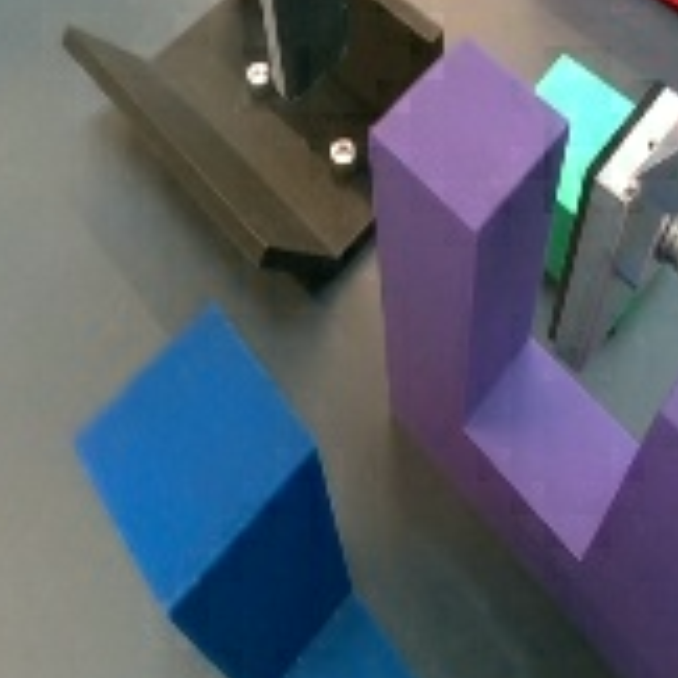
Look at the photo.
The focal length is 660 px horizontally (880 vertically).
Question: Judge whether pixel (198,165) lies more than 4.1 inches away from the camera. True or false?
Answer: true

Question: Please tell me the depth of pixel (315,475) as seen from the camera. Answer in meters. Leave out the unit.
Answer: 0.11

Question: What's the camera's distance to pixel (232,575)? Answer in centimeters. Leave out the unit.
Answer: 11

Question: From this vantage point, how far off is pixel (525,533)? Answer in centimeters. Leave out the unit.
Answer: 18

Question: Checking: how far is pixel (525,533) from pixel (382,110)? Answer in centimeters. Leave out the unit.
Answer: 14

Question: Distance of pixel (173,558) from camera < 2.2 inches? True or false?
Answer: false

